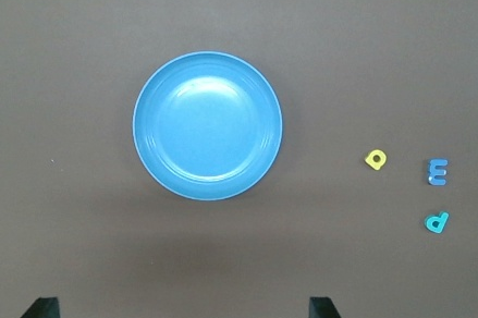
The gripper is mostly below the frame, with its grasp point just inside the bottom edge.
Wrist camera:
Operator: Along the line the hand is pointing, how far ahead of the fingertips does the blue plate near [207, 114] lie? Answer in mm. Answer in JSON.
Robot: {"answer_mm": 417}
